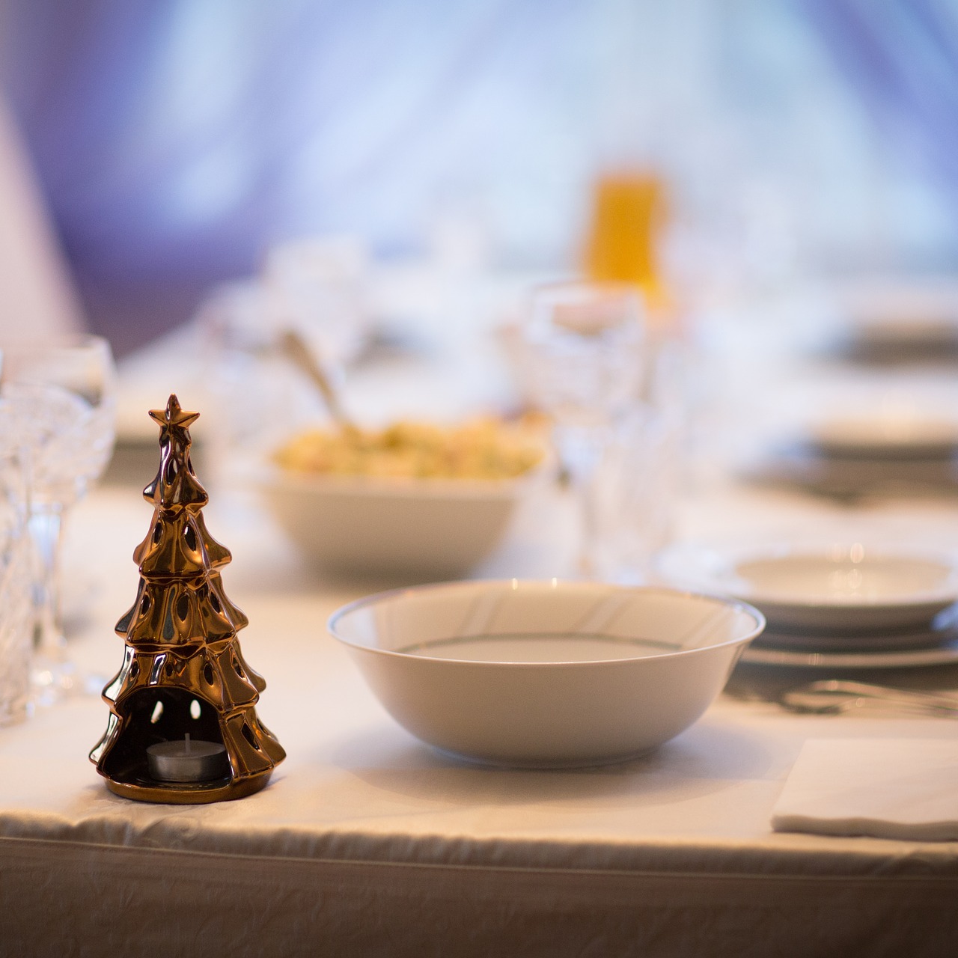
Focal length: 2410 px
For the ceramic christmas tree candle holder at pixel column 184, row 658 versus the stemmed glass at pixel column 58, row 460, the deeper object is the stemmed glass.
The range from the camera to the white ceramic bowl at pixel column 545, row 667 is four feet.
